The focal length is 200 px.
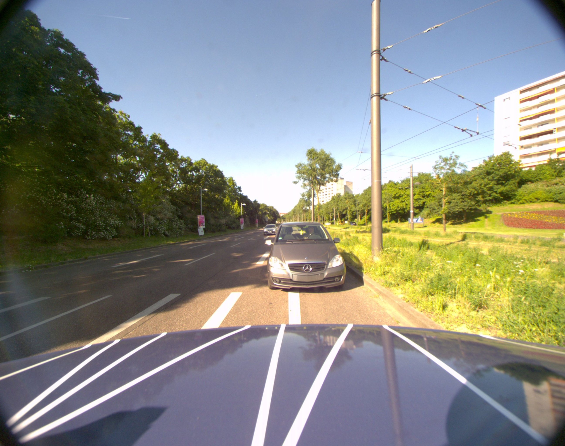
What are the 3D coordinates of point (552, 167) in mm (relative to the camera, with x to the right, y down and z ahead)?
(49862, -10634, 36731)

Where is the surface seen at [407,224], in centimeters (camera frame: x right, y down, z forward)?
(2897, -22, 4624)

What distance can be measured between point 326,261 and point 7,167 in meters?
17.2

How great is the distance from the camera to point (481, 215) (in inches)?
1378

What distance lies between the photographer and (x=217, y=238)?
24.4 meters

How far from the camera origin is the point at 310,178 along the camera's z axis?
20.4m

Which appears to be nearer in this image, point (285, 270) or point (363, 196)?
point (285, 270)

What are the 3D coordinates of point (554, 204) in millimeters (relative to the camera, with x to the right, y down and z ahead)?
(42456, -3186, 31123)

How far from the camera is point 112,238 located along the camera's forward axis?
16.0 metres

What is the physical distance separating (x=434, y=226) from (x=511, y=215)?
1005 cm

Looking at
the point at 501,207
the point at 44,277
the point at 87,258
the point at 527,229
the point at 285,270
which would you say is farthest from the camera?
the point at 501,207

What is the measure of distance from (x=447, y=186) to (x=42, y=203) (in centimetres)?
3031

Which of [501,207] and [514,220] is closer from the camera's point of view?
[514,220]

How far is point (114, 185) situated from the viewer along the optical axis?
18191 millimetres

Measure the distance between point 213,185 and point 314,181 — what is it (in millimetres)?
17558

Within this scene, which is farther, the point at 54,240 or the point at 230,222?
the point at 230,222

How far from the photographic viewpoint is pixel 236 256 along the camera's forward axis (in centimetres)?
1037

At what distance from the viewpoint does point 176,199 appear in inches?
1063

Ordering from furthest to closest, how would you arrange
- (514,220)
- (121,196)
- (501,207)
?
(501,207) → (514,220) → (121,196)

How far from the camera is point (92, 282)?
6361 millimetres

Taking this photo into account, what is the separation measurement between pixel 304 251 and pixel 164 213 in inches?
921

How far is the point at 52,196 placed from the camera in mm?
12626

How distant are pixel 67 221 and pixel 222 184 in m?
18.6
